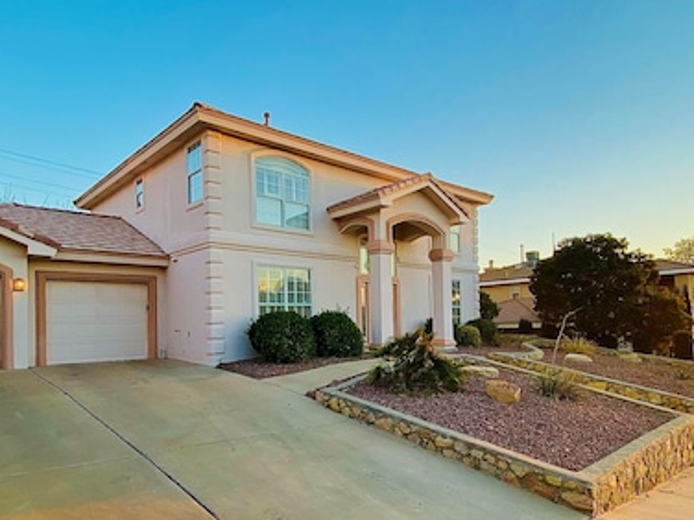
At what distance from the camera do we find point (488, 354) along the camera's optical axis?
1262 cm

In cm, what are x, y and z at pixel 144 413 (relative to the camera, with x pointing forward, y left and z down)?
(688, 299, 231)

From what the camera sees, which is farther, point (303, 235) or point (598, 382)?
point (303, 235)

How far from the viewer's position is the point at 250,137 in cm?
1225

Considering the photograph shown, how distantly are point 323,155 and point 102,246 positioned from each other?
634 cm

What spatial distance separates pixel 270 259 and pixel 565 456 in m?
8.82

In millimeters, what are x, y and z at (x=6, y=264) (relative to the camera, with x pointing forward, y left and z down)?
(10920, 7629, 178)

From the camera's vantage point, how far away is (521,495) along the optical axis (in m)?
4.76

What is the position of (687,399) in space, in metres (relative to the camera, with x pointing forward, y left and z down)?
(9.38, -7.09, 2.92)

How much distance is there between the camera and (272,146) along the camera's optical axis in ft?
42.1

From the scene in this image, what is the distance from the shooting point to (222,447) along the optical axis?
219 inches

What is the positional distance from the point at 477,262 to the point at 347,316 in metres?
7.75

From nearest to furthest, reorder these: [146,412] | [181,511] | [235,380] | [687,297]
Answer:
1. [181,511]
2. [146,412]
3. [235,380]
4. [687,297]

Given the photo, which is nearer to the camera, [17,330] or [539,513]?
[539,513]

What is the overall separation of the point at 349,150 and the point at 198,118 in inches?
183

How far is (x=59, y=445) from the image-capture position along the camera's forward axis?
18.0 ft

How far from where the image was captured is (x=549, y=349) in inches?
651

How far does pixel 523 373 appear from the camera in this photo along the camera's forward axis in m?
9.69

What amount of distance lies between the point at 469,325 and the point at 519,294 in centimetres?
1461

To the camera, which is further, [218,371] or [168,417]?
[218,371]

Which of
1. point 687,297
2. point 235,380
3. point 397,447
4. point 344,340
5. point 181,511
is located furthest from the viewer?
point 687,297

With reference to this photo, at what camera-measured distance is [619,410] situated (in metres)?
7.88

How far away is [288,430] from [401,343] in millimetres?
2849
